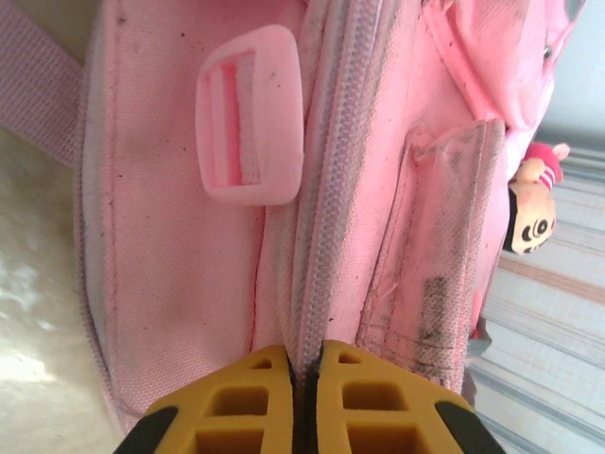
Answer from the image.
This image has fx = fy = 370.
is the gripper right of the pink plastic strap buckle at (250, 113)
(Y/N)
Y
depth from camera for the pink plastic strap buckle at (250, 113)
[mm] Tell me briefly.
Approximately 79 mm.
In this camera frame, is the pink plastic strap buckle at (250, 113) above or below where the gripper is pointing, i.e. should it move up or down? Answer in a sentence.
Go up.
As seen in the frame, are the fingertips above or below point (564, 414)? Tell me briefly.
The fingertips appear above point (564, 414) in the frame.
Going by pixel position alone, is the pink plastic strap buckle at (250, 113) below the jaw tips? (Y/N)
N.
